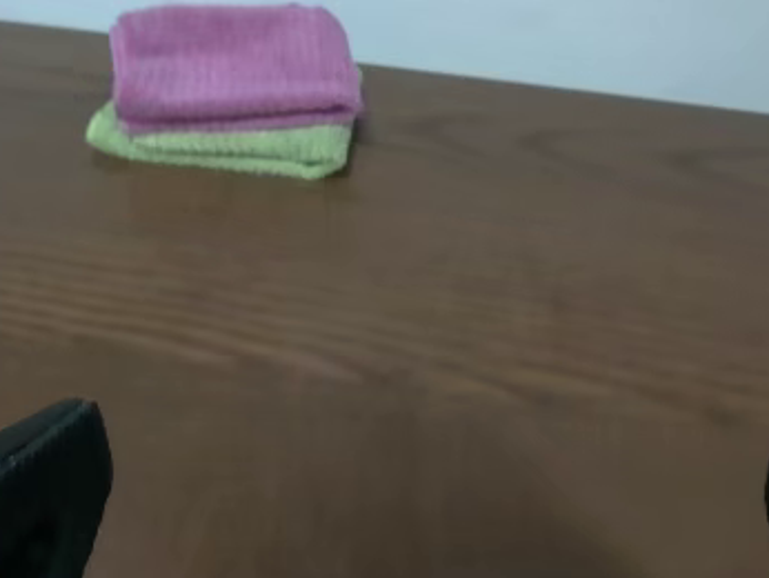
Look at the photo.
**Question:** Along the tool's pointing axis, how far past the tip is the cloth seen at 283,152 in metres? Roughly is fine.
**Answer:** 0.35

**Question:** The cloth seen at 283,152 sits on which side of the fingers, left or right?
**Answer:** left

